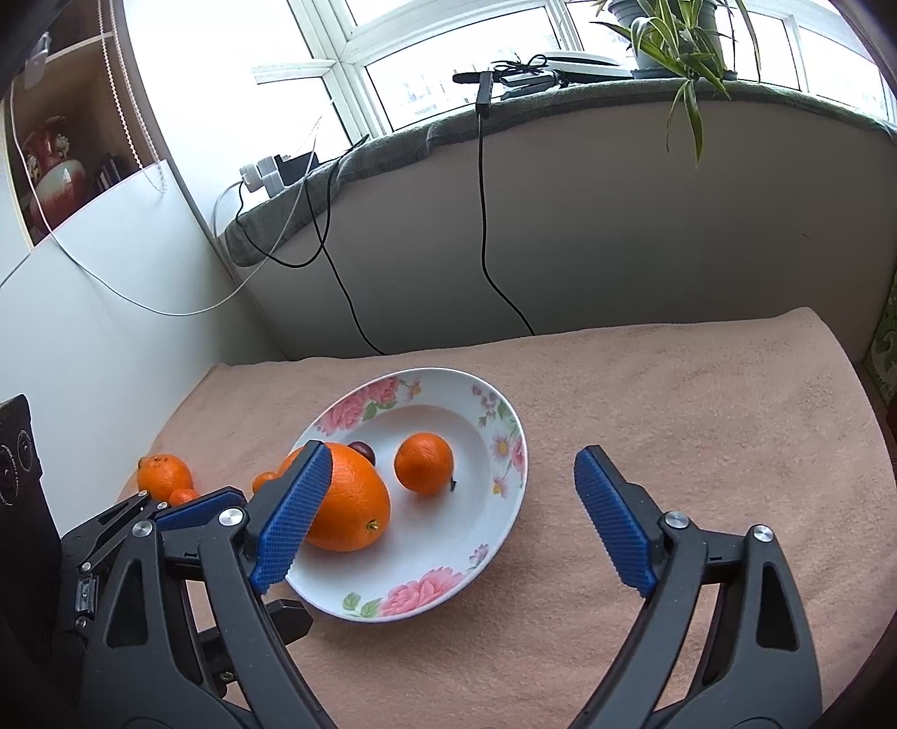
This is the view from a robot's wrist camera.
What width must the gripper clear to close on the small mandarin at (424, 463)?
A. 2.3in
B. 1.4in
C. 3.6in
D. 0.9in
B
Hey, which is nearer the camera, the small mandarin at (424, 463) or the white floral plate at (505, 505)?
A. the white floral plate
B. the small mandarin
A
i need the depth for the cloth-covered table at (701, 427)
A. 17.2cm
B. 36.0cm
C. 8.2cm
A
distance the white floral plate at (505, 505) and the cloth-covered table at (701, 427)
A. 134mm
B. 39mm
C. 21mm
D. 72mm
A
